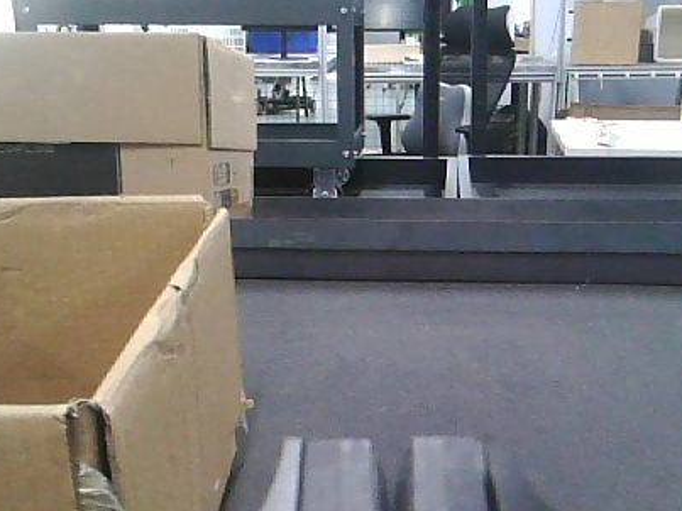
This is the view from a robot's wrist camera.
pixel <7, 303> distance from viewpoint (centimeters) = 61.0
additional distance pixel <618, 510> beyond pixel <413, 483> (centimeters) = 46.6
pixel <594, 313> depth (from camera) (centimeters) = 90.4
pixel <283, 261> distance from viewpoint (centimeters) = 103.8
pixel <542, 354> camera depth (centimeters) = 80.9
